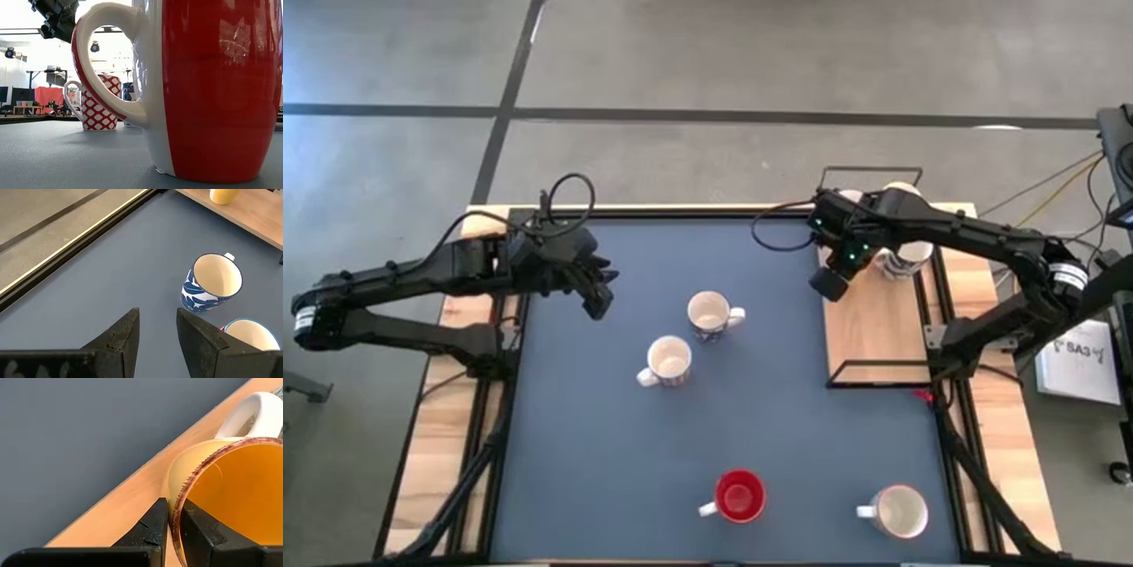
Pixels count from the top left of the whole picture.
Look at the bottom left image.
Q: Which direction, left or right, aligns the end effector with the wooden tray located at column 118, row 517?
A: Left
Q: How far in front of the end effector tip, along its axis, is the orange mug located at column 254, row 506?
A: Approximately 1.9 cm
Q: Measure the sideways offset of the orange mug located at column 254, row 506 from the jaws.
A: 5.4 cm to the right
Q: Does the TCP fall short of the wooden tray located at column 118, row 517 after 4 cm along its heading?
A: Yes
